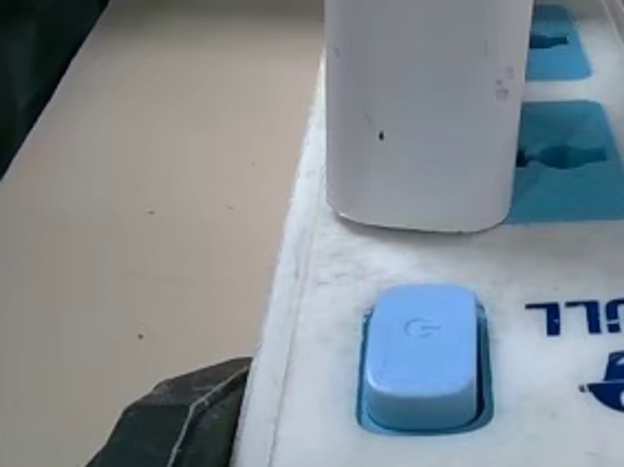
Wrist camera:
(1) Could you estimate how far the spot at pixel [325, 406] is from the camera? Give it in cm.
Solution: The depth is 7.9 centimetres.
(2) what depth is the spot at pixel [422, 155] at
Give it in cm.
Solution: Maybe 9.4 centimetres.
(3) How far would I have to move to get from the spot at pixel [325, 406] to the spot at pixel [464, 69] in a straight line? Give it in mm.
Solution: Just about 37 millimetres.
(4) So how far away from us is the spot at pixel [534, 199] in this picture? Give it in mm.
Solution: Approximately 103 millimetres.
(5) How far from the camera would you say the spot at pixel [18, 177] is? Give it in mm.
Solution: It's 197 millimetres away.
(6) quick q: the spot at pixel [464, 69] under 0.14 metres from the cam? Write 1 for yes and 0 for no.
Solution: 1
